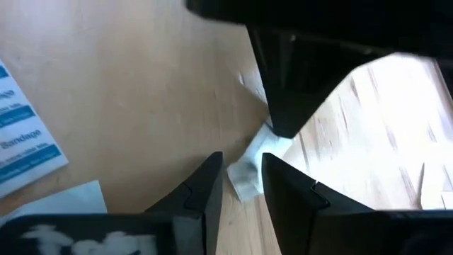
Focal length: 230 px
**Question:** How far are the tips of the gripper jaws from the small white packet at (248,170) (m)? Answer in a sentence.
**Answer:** Measured at the fingertips, my distance to the small white packet at (248,170) is 0.005 m.

